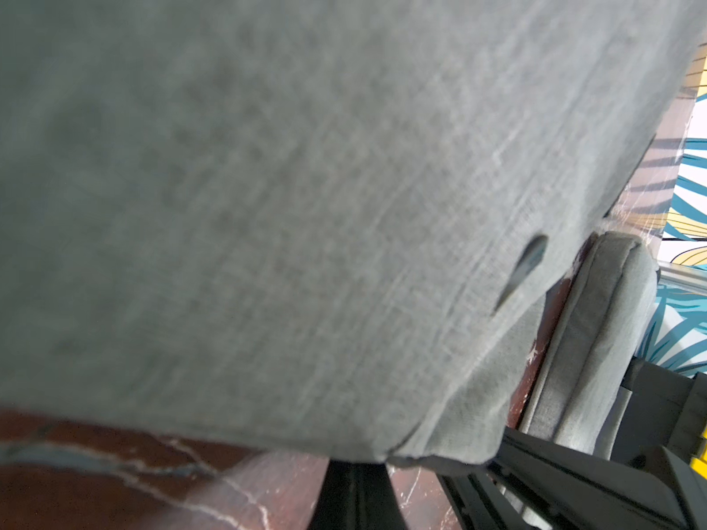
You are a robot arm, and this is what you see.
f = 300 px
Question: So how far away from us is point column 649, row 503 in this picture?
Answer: 3.7 inches

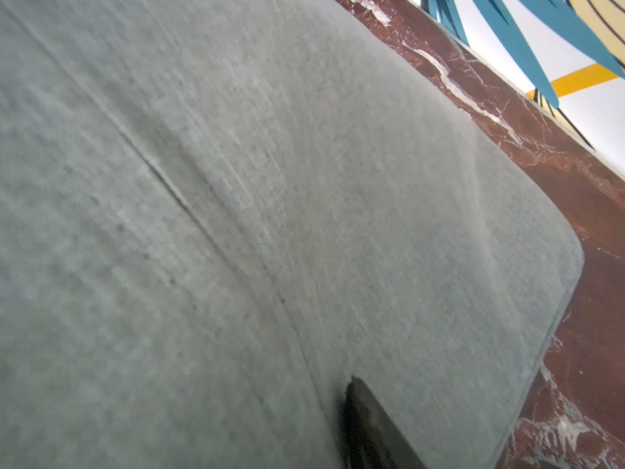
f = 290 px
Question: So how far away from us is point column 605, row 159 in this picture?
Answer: 12.9 inches

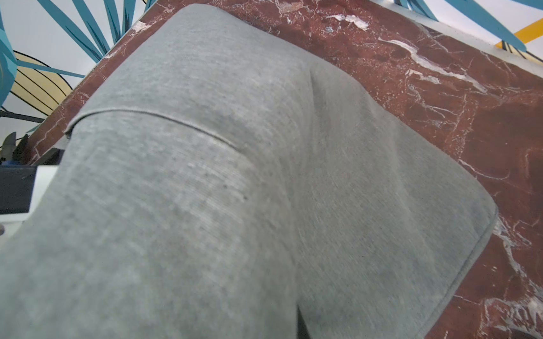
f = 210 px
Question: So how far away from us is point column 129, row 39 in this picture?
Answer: 12.9 inches

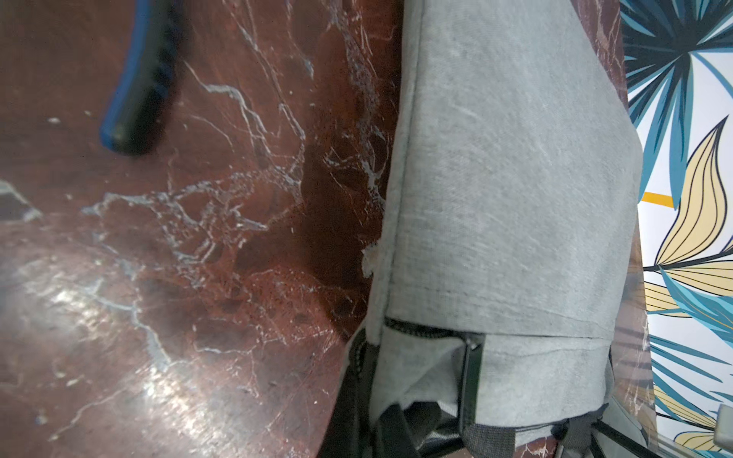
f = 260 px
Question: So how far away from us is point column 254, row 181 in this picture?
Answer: 5.0 inches

